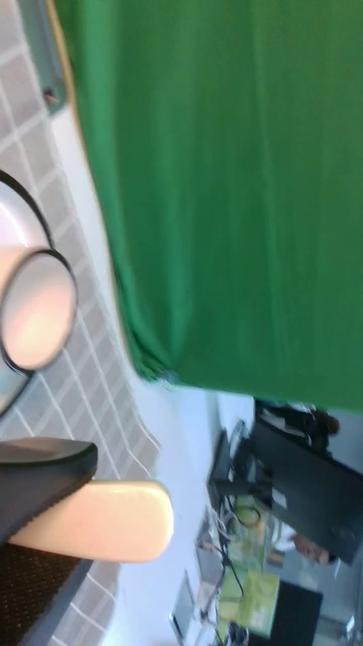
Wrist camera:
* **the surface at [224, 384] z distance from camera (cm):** 62
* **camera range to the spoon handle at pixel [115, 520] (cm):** 10
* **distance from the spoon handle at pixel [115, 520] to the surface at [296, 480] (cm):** 115
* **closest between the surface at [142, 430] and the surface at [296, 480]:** surface at [142, 430]
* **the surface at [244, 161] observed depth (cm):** 40
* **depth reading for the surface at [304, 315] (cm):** 49
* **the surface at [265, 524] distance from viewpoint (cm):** 151
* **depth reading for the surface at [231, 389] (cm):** 63
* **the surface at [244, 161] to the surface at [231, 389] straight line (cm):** 33
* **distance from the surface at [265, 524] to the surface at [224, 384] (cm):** 108
